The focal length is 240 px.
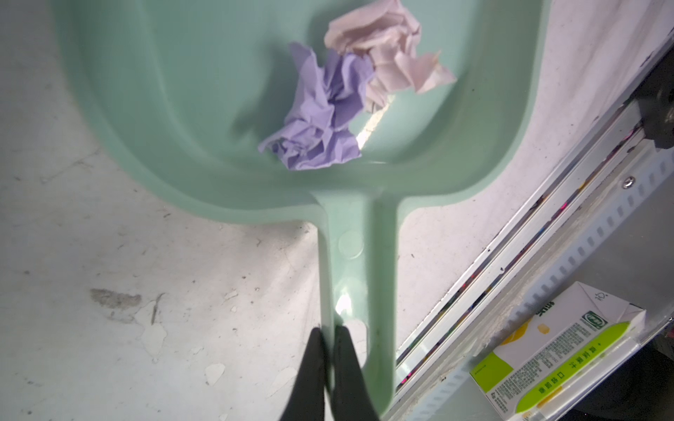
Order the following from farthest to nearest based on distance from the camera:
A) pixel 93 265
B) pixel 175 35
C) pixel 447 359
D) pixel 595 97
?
pixel 447 359 > pixel 595 97 > pixel 93 265 > pixel 175 35

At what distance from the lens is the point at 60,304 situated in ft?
0.330

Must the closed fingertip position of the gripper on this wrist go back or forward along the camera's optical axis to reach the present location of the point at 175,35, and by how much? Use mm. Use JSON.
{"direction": "back", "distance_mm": 20}

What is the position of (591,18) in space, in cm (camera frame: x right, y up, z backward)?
(13.3, 9.0, -12.1)

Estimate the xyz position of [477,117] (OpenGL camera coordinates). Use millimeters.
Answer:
(63, 36, -101)

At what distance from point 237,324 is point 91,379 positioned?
7.3 cm

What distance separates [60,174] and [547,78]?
0.223 m

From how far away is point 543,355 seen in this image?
0.699 feet

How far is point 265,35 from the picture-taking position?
81 mm

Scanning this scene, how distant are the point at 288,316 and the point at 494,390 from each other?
0.221m

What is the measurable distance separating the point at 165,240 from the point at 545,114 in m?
0.209

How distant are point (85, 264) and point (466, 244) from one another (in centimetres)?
20.6

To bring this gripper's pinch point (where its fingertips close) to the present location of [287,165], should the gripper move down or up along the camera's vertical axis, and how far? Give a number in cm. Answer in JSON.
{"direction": "up", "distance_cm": 6.5}

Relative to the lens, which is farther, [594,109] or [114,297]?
[594,109]

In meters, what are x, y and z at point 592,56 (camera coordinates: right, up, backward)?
(0.144, 0.078, -0.130)

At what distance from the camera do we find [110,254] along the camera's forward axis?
0.322 ft

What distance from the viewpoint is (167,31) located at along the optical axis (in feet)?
0.239

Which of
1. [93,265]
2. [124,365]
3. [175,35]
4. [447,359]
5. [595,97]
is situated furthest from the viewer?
[447,359]

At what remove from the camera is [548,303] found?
233 mm

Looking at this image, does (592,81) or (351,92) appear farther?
(592,81)

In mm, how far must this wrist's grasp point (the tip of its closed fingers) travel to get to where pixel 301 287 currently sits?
46

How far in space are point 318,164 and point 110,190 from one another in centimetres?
7.9

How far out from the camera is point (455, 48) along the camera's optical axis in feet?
0.330

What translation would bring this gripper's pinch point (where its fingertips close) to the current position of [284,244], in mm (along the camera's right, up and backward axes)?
(-23, 33, -27)

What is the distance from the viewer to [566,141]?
0.499 feet

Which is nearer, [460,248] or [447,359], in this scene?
[460,248]

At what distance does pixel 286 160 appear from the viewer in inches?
3.34
